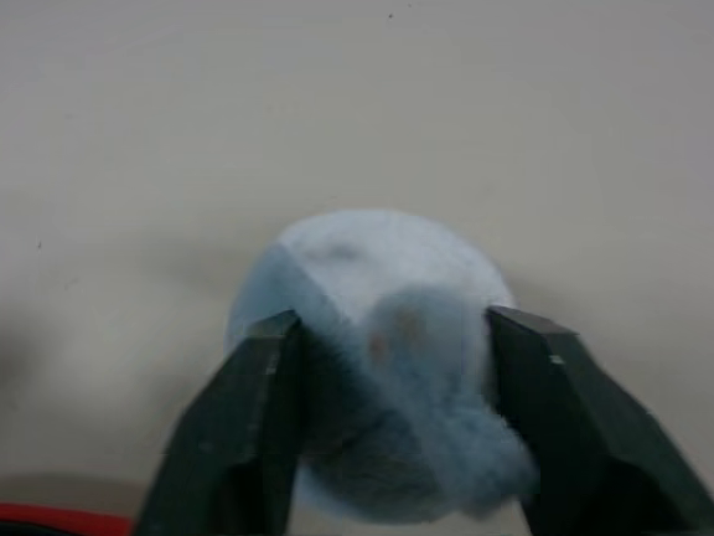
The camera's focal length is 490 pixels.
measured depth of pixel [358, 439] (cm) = 9
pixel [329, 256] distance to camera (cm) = 10
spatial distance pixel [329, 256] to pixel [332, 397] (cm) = 3
